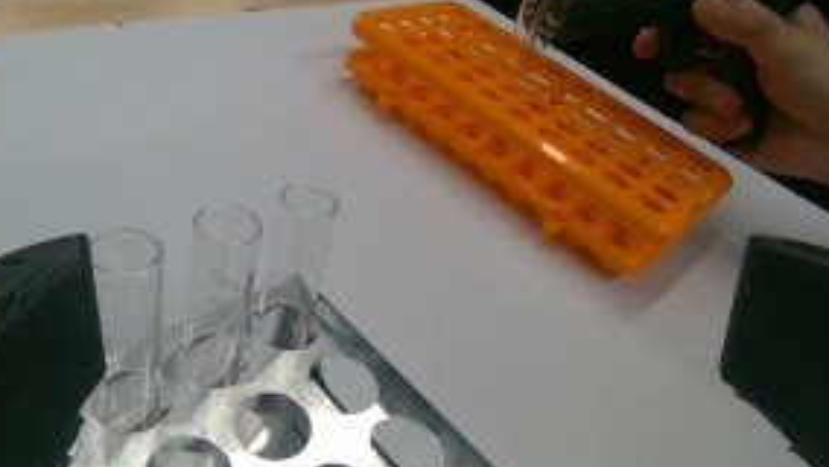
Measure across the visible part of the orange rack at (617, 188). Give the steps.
Physical size ≈ 24.0 cm
Edge pixels: (354, 19), (685, 232)
Apparent size = √((685 - 354)² + (232 - 19)²) = 394 px
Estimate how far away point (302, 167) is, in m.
0.361
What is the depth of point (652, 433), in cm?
28.6
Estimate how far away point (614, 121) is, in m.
0.411
